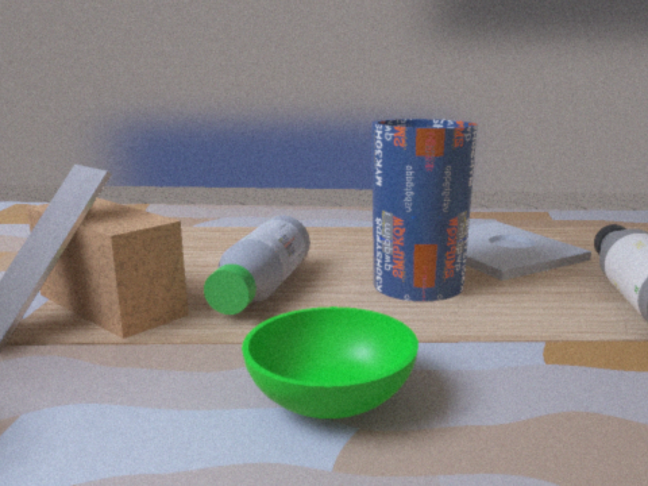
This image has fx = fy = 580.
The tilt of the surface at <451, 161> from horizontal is 89°.
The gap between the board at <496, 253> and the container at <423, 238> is 0.03 m.
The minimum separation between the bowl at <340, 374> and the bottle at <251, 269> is 0.05 m.
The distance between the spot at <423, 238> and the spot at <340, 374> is 0.13 m.
